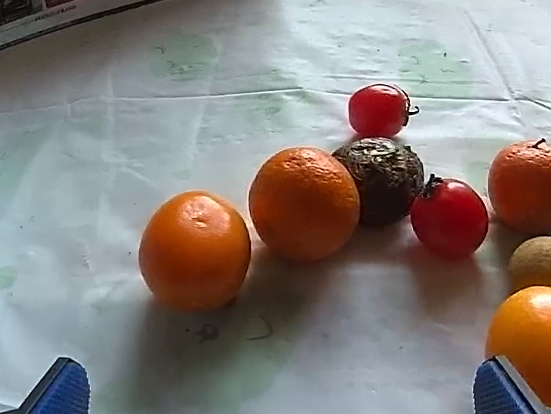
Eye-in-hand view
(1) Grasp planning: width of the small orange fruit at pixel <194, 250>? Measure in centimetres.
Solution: 3.5
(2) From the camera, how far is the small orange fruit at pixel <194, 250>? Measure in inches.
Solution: 5.6
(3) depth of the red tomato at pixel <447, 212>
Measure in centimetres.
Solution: 15.8
